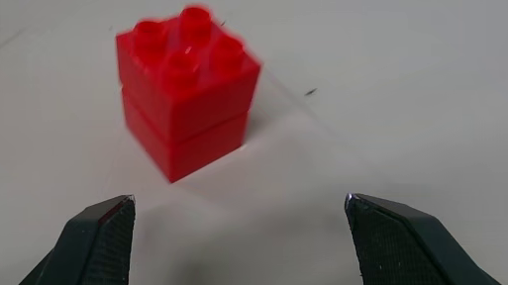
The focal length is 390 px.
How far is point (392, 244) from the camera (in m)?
0.078
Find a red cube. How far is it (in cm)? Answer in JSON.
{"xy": [187, 73], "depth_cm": 11.1}
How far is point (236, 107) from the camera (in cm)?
13.1
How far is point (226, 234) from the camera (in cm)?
13.0
